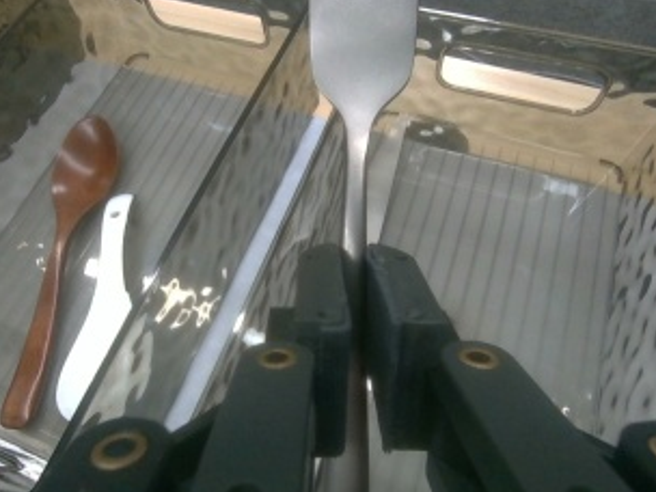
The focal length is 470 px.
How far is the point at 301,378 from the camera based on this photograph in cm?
6.5

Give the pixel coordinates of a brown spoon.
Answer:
(63, 240)

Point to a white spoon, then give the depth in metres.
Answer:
[100,305], 0.238 metres

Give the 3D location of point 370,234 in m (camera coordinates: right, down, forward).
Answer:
(0.023, -0.007, 0.265)

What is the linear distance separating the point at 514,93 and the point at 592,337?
13.3 cm

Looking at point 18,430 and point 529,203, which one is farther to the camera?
point 529,203

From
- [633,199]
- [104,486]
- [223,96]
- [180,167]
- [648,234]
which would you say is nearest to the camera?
[104,486]

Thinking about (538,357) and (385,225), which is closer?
(538,357)

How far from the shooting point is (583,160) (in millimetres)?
272

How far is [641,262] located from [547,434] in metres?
0.203

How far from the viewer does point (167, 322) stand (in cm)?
19.5

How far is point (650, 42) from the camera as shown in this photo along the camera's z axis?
1196 mm

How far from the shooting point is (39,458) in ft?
0.723

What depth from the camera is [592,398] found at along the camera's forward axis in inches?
8.74

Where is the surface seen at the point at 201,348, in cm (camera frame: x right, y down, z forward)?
(-6.6, 5.3, 24.0)

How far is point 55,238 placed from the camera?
0.258 meters

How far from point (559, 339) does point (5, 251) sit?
31.2 centimetres

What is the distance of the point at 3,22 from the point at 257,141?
18.5 cm

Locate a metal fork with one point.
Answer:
[361, 57]

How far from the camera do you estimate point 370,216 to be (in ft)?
0.885
